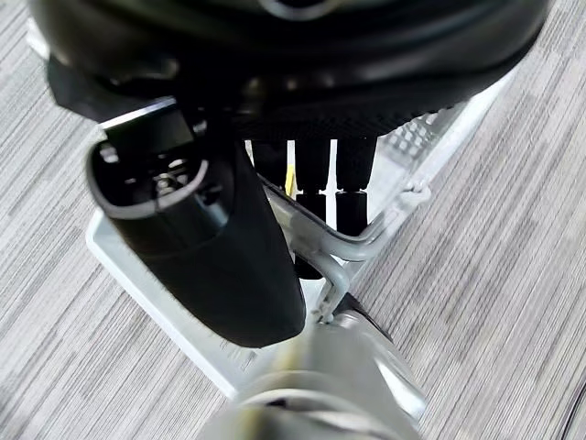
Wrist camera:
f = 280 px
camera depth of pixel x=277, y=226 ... 7.5 cm
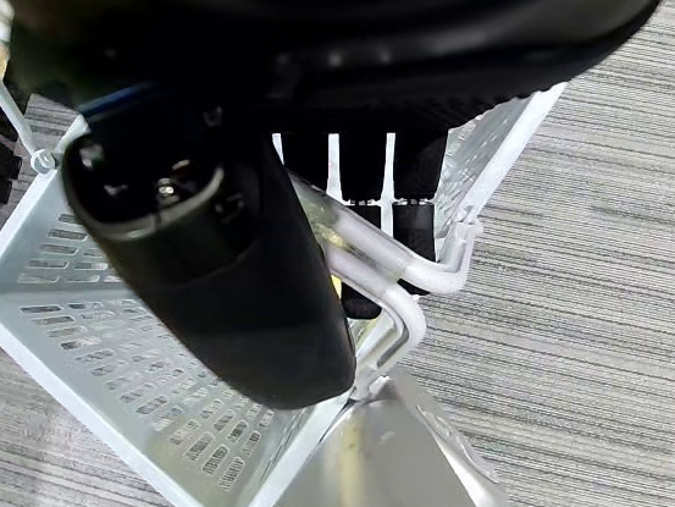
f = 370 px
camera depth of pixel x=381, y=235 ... 10.4 cm
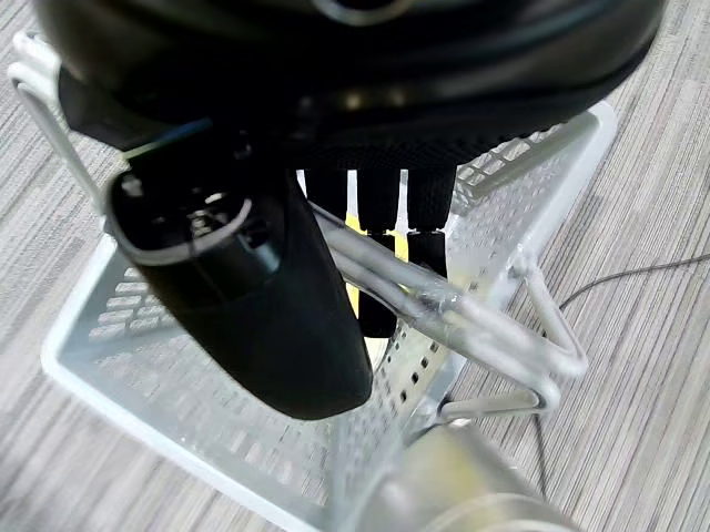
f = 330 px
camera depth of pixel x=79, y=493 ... 61.3 cm
